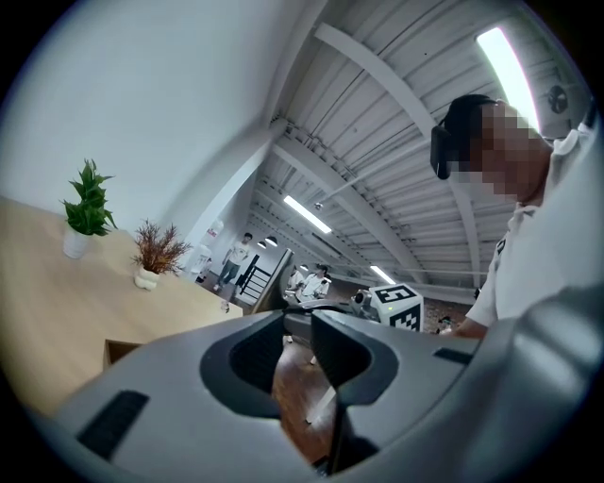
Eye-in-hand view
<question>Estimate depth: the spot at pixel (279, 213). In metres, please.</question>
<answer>4.34 meters</answer>
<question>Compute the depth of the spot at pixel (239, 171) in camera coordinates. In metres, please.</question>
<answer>1.46 meters</answer>
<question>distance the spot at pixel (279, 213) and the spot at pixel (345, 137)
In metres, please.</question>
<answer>3.06 meters</answer>
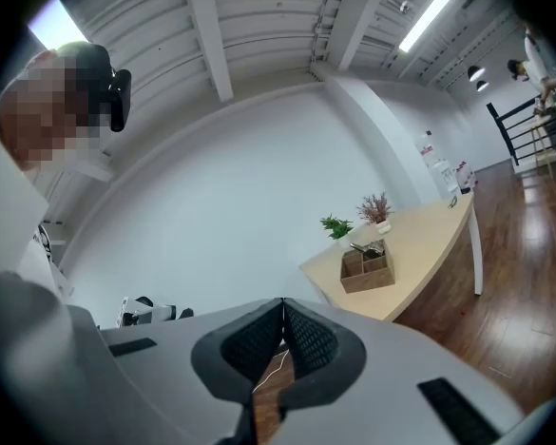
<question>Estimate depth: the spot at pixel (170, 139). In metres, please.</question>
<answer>1.24 meters</answer>
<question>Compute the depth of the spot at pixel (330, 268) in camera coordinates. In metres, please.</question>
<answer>0.83 meters</answer>
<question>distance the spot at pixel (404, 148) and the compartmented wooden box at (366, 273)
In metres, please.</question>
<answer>1.74 meters</answer>
